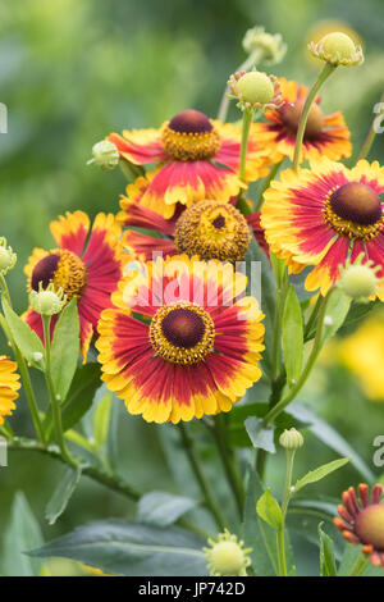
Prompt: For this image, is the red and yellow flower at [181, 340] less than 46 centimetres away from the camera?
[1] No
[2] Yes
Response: [2]

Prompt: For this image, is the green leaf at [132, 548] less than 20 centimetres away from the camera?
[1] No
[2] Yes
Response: [1]

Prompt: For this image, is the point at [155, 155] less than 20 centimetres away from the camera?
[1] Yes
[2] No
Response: [2]

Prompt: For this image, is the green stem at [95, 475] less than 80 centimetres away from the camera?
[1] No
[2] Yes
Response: [2]

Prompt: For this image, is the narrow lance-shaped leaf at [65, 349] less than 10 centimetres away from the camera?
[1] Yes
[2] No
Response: [2]

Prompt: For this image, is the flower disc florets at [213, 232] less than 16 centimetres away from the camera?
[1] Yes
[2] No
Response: [2]

